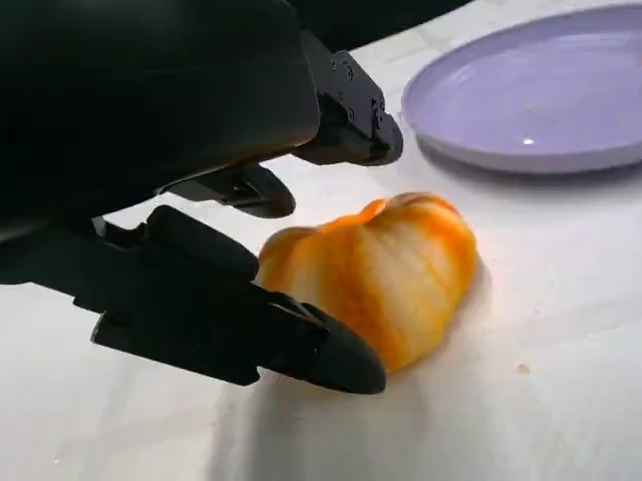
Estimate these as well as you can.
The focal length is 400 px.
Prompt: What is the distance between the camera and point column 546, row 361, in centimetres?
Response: roughly 14.6 cm

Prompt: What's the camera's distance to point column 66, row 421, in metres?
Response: roughly 0.199 m

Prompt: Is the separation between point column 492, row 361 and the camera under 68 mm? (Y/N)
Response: N

